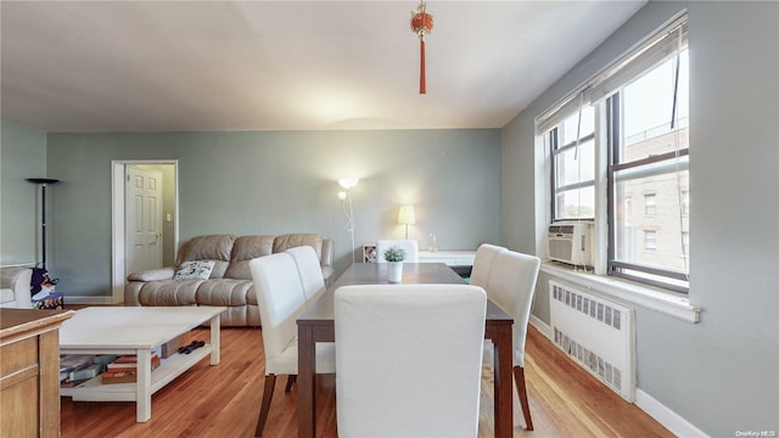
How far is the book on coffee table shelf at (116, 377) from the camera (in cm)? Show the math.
Edges: (100, 377), (136, 375)
Real span ≈ 21.8 cm
Apparent span = √((136 − 100)² + (377 − 375)²) = 36 px
Focal length ≈ 310 px
Depth = focal length × real span ÷ apparent span = 310 × 21.8 ÷ 36 = 187.7 cm
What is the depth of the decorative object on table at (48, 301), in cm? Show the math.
Edges: (32, 302), (63, 300)
Real span ≈ 36.0 cm
Apparent span = √((63 − 32)² + (302 − 300)²) = 31 px
Depth = focal length × real span ÷ apparent span = 310 × 36.0 ÷ 31 = 360.0 cm
